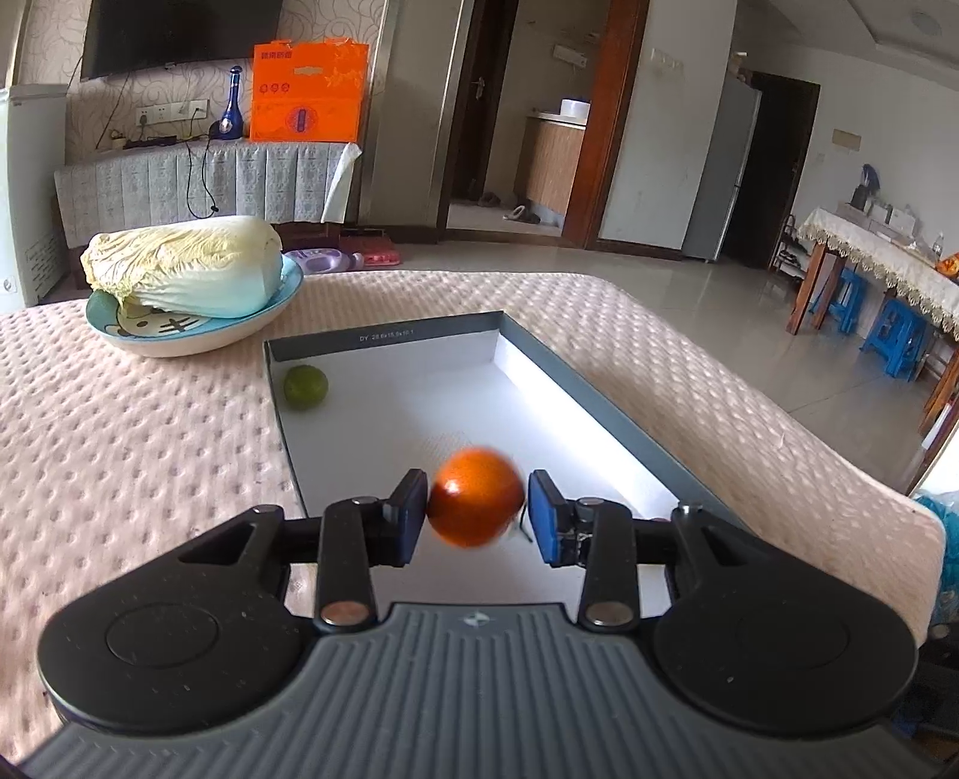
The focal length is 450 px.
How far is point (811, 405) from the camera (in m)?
1.555
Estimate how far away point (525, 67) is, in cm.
288.1
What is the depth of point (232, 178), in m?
1.306
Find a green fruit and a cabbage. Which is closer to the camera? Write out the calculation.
Green fruit: at (304, 382), depth ≈ 25.9 cm
Cabbage: at (217, 266), depth ≈ 29.2 cm
Depths: 25.9 < 29.2
Answer: green fruit
